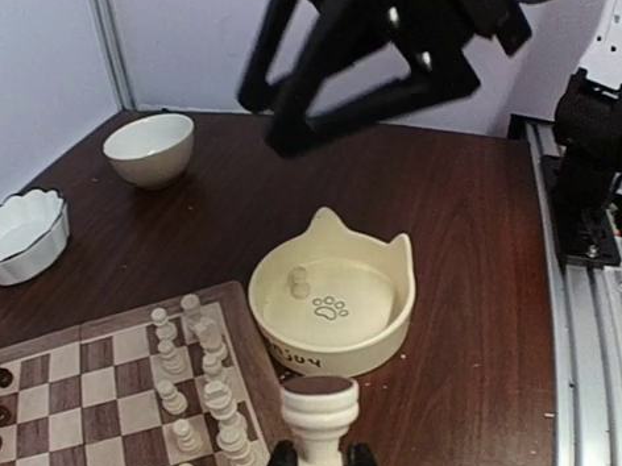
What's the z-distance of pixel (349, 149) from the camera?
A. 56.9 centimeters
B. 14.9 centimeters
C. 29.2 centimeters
A
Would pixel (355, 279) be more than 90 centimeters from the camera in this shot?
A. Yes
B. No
B
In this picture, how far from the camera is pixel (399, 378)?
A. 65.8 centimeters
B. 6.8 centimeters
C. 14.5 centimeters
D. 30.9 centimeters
D
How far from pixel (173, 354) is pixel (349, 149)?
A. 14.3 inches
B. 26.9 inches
A
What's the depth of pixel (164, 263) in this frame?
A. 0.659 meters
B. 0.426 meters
B
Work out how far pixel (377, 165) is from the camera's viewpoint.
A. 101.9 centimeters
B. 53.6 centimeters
B
